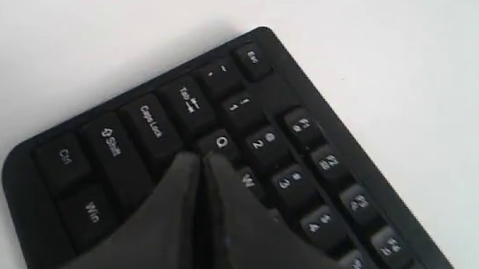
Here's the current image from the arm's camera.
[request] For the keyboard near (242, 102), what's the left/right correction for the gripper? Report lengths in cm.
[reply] Roughly 2.0 cm right.
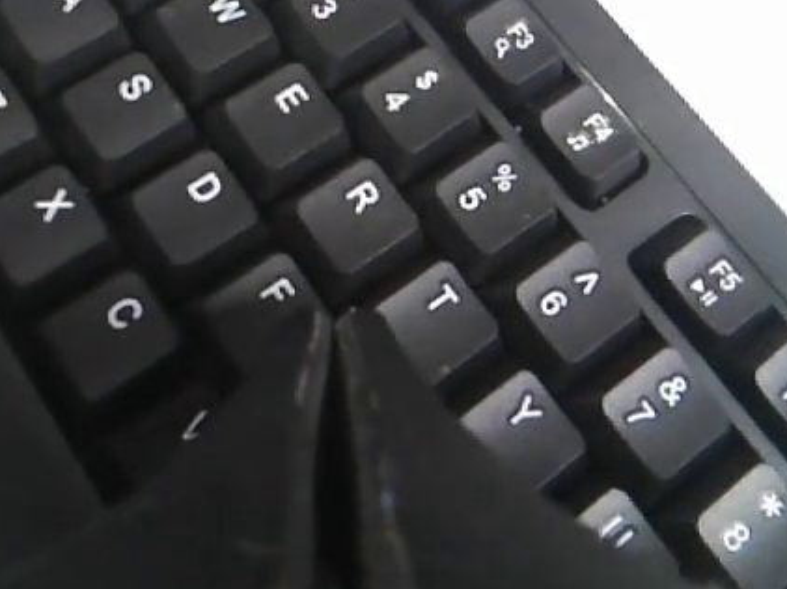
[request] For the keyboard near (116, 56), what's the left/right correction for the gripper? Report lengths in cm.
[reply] Roughly 3.2 cm left.
